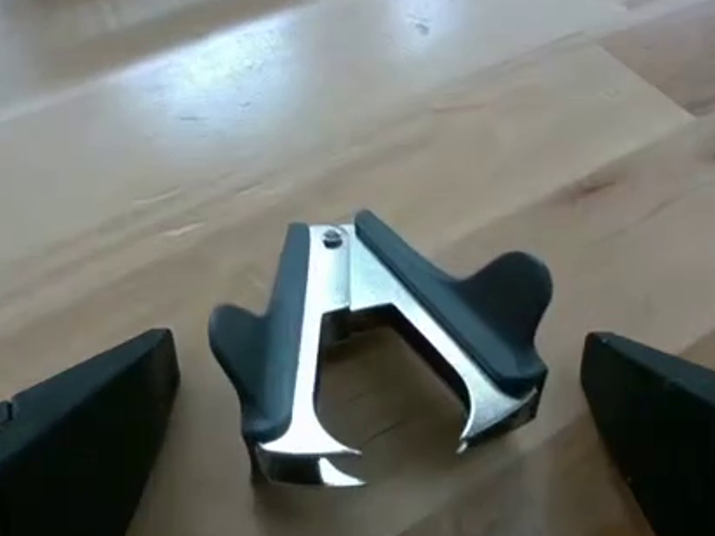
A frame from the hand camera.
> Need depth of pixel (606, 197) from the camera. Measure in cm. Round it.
Somewhere near 11 centimetres.
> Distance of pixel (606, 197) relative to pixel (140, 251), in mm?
Around 88 millimetres.
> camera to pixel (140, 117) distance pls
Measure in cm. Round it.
Maybe 12 centimetres.
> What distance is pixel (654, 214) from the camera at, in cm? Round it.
That's 11 centimetres.
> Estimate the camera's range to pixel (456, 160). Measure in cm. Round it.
Roughly 11 centimetres.
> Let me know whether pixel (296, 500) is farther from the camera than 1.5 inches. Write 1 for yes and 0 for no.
1
